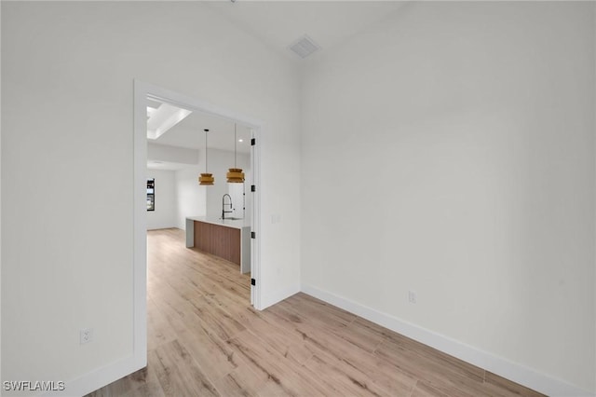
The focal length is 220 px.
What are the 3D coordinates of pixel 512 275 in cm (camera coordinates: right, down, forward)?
(170, 61, 173)

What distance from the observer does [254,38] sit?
272cm

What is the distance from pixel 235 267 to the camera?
4520 mm

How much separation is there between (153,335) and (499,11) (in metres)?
4.30

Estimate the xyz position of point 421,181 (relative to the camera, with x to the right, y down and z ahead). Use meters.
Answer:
(1.24, -0.17, 2.18)

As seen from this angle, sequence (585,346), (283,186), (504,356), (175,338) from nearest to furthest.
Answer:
(585,346)
(504,356)
(175,338)
(283,186)

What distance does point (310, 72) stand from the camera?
3193mm

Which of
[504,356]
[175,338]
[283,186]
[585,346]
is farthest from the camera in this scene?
[283,186]

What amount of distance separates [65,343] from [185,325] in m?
1.07

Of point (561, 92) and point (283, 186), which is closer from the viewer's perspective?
point (561, 92)

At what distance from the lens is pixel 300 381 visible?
1704 mm

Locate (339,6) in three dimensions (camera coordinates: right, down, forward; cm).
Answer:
(43, -200, 227)

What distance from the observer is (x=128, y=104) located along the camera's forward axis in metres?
1.74

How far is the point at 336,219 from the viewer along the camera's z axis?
9.46 feet

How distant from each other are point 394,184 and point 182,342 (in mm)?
2709

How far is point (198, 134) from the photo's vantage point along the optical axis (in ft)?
18.8

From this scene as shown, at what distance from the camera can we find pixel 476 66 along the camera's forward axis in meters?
1.86

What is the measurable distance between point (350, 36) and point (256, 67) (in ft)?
4.03

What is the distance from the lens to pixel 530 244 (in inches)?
65.0

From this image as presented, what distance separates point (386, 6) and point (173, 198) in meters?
10.4

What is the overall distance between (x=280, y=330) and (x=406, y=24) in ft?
11.5

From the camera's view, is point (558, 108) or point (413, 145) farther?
point (413, 145)

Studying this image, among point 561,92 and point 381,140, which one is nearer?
point 561,92
